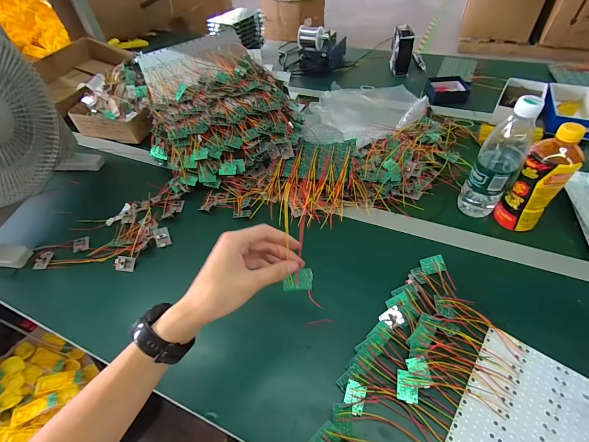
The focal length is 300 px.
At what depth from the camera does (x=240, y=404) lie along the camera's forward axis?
0.456 meters

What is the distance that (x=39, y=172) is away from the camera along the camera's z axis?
0.622 metres

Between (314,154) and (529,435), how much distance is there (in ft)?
1.800

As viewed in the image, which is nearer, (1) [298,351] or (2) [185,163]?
(1) [298,351]

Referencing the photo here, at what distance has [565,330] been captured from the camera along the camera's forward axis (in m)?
0.443

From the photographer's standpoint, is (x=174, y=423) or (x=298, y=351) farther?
(x=174, y=423)

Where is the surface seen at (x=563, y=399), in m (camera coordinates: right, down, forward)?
(0.337, 0.223, 0.377)

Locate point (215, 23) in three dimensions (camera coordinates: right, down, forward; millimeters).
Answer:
(-267, -667, 1017)

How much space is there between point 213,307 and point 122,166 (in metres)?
0.623

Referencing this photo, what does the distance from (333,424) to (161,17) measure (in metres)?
1.908

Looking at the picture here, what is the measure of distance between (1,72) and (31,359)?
831 mm

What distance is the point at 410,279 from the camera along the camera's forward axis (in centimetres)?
47.1

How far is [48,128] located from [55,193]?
168 mm

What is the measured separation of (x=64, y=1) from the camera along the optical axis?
3.817 ft

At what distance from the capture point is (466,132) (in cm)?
76.0

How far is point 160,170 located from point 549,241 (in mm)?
844

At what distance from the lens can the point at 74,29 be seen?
3.977 feet

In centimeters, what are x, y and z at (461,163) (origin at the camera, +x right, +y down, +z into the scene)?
(37.8, -13.2, 68.3)

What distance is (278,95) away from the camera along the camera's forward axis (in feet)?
2.229

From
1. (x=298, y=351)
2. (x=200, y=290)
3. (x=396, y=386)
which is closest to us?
(x=200, y=290)

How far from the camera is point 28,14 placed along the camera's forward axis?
52.79 inches

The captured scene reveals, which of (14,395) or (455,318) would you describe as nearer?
(455,318)

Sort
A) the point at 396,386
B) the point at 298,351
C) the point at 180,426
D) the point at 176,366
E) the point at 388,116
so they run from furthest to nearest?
the point at 180,426, the point at 388,116, the point at 298,351, the point at 176,366, the point at 396,386
